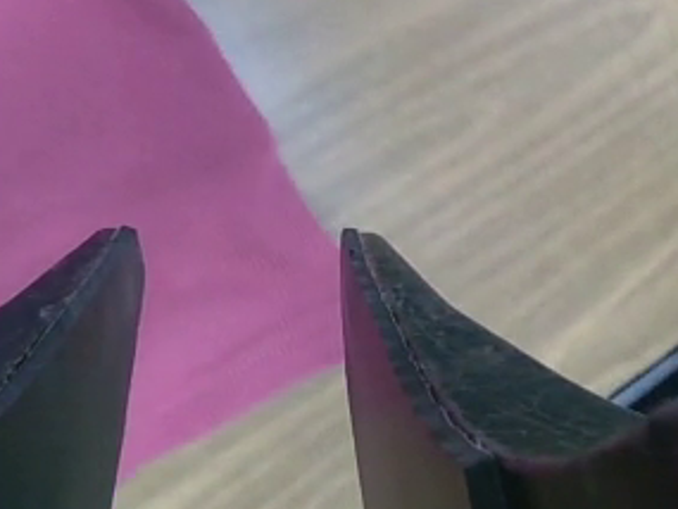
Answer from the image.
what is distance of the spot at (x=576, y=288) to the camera Approximately 29.6 centimetres.
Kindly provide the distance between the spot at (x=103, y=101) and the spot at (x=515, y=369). About 14.2 centimetres.
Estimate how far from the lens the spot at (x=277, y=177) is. It's about 23.4 centimetres away.
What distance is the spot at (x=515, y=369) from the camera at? The depth is 9.2 centimetres.
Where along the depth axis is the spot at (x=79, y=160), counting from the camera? About 20.8 centimetres.
